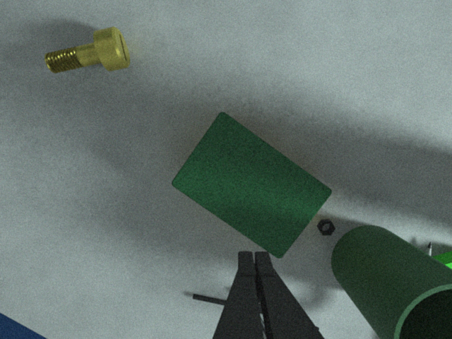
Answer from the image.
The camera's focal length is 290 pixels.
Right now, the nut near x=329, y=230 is 16 centimetres from the gripper tips.
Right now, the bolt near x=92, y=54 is 20 centimetres from the gripper tips.
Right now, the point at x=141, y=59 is 20 centimetres from the gripper tips.
